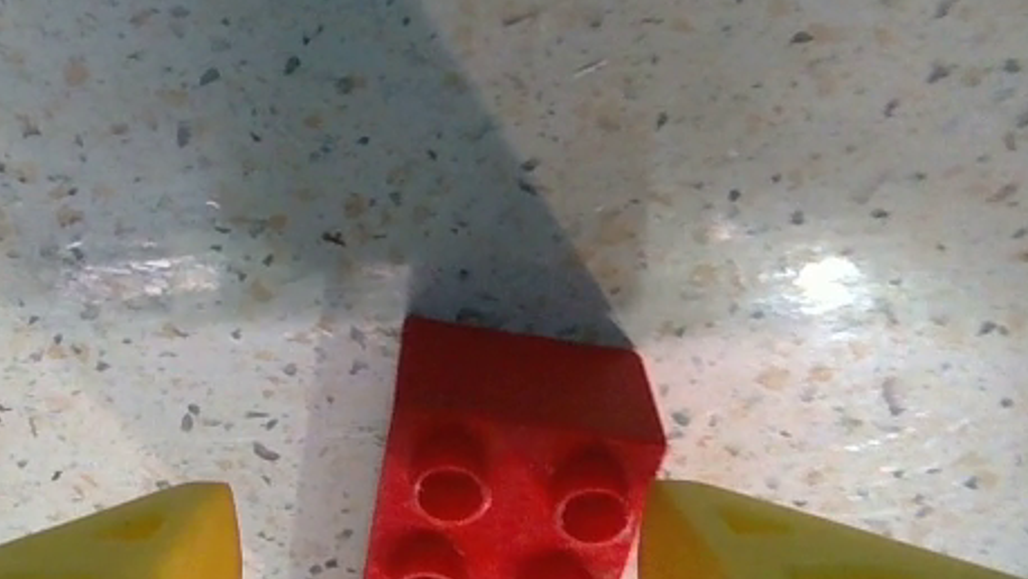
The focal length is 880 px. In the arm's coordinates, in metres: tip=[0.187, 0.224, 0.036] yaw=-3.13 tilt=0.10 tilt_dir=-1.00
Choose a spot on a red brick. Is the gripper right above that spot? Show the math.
Red brick: at (499, 553)
Where the gripper would land: (440, 488)
Error right in the picture ≈ 0.007 m
Error up in the picture ≈ -0.012 m
Picture right, in the arm's axes = (cos(yaw), sin(yaw)) = (cos(-3.13), sin(-3.13)) = (-1.000, -0.012)
Picture up, in the arm's axes = (-sin(yaw), cos(yaw)) = (0.012, -1.000)
Move = error right × picture right + error up × picture up = 0.007 × (-1.000, -0.012) + (-0.012) × (0.012, -1.000) = (-0.007, 0.012) m
Target = tip + move = (0.187, 0.224) + (-0.007, 0.012) = (0.180, 0.236) m
Length of the move = √((-0.007)² + 0.012²) = 0.014 m
Lined up (within 0.02 m)? 0.014 < 0.02, so yes
